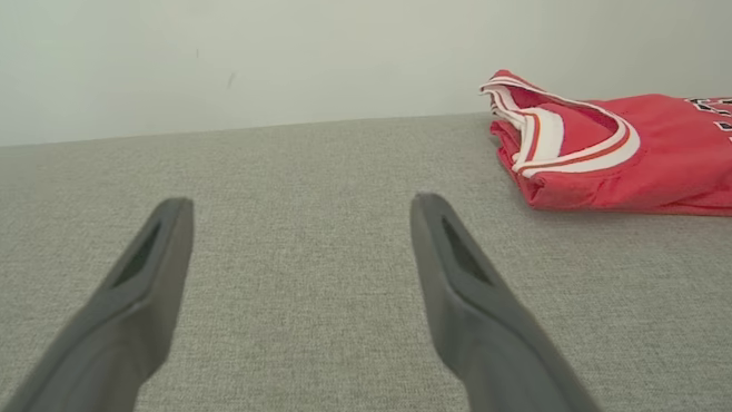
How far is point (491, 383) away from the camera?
0.076 meters

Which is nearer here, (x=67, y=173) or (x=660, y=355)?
(x=660, y=355)

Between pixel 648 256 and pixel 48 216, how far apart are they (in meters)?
0.355

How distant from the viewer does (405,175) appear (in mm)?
367

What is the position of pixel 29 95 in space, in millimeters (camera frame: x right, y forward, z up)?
(-400, 614, 133)

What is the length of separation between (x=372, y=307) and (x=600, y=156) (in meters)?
0.159

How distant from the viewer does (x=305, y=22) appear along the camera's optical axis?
59.0cm

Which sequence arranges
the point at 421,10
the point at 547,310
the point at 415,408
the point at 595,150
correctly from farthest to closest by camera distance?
the point at 421,10 > the point at 595,150 > the point at 547,310 > the point at 415,408

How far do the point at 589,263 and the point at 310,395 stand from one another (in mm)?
157

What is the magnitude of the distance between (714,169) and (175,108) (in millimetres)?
535

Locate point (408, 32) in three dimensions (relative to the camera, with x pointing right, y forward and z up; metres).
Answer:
(0.048, 0.600, 0.191)

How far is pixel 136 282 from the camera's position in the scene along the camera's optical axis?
0.083 meters

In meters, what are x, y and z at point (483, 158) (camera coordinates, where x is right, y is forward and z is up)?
(0.083, 0.392, 0.034)

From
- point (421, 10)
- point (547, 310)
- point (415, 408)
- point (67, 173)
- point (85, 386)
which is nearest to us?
point (85, 386)

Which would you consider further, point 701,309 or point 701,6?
point 701,6

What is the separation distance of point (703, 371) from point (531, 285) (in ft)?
0.250

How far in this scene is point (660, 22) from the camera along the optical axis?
606 mm

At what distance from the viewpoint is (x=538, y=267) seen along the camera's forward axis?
0.281m

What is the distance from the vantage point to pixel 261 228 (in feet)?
1.034

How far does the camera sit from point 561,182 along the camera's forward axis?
300 millimetres

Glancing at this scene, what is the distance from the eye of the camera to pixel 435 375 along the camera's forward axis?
22.6cm

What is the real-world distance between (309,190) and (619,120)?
0.198 meters

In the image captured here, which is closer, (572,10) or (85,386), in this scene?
(85,386)
